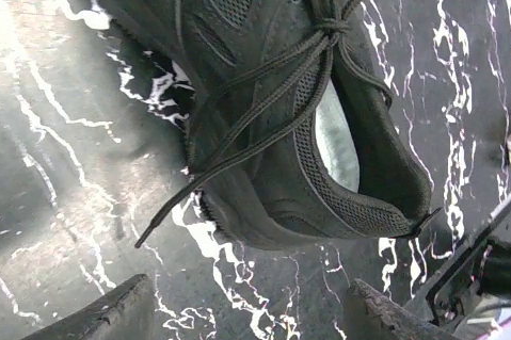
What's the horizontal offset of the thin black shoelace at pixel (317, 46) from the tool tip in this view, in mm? To be in line with the thin black shoelace at pixel (317, 46), the fingertips should slide 27 mm to the right.
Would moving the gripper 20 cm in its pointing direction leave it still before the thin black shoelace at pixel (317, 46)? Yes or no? no
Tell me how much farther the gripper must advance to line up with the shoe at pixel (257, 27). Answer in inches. The along-axis distance from the fingertips to the shoe at pixel (257, 27) works out to 3.7 in.
